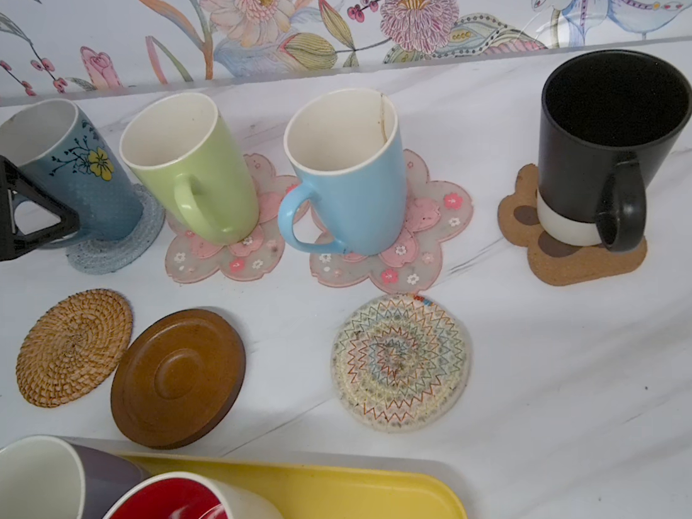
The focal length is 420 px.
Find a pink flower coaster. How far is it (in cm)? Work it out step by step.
Location: (407, 266)
Endpoints: (359, 282), (449, 182)
Apparent size = √((449 − 359)² + (282 − 182)²) = 135 px
Real size ≈ 12.5 cm
Distance = focal length × real size ÷ apparent size = 420 × 12.5 ÷ 135 = 38.9 cm
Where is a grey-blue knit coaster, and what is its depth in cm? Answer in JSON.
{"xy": [97, 256], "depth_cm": 42.5}
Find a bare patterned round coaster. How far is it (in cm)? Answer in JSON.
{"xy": [76, 342], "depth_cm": 37.9}
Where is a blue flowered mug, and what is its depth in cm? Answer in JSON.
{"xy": [51, 140], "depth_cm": 37.4}
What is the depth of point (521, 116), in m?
0.425
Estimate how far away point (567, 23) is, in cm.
48.4
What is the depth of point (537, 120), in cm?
41.9
